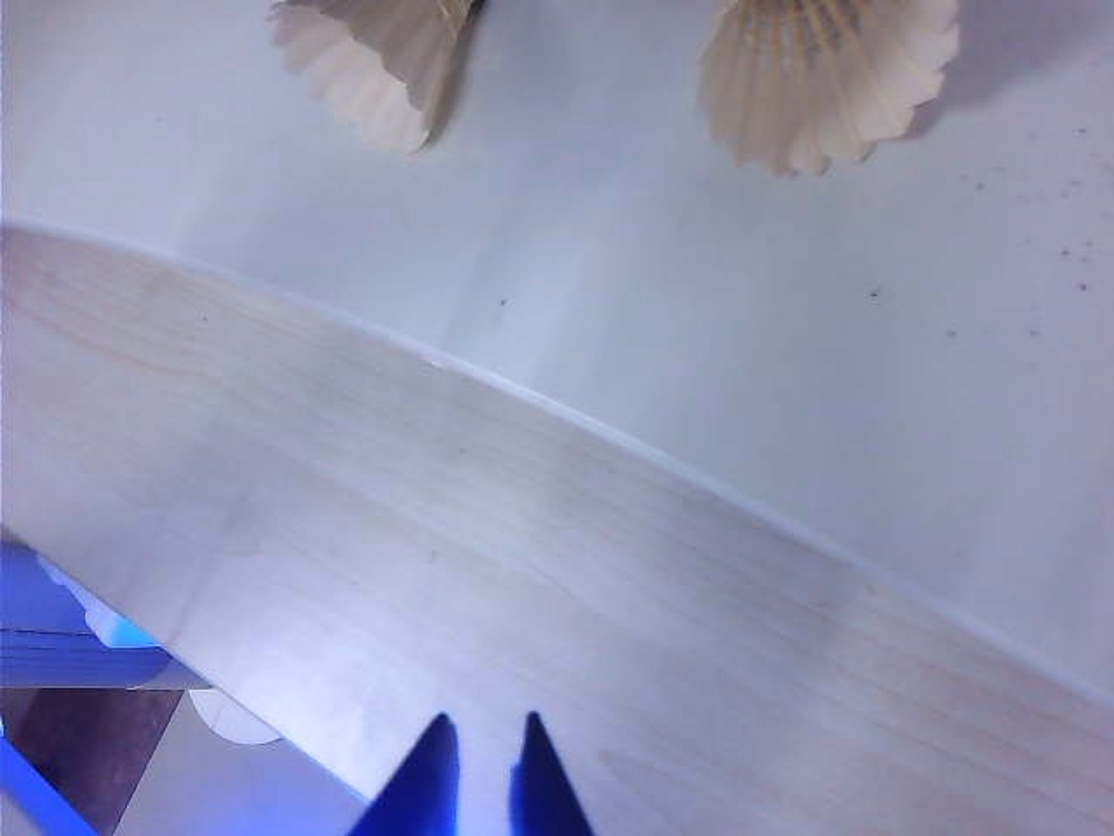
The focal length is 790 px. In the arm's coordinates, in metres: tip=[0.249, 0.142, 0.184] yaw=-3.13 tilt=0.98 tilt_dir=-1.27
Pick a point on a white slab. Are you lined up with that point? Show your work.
White slab: at (697, 296)
Where the gripper would land if lowered straight down: (758, 727)
Error right in the image ~ 0.002 m
Error up in the image ~ 0.113 m
Image right, in the arm's axes = (cos(yaw), sin(yaw)) = (cos(-3.13), sin(-3.13)) = (-1.000, -0.012)
Image up, in the arm's axes = (-sin(yaw), cos(yaw)) = (0.012, -1.000)
Move = error right * image right + error up * image up = 0.002 * (-1.000, -0.012) + 0.113 * (0.012, -1.000) = (-0.001, -0.113) m
Target = tip + move = (0.249, 0.142) + (-0.001, -0.113) = (0.248, 0.029) m
Length of the move = sqrt((-0.001)**2 + (-0.113)**2) = 0.113 m
Lined up (within 0.02 m)? 0.113 >= 0.02, so no
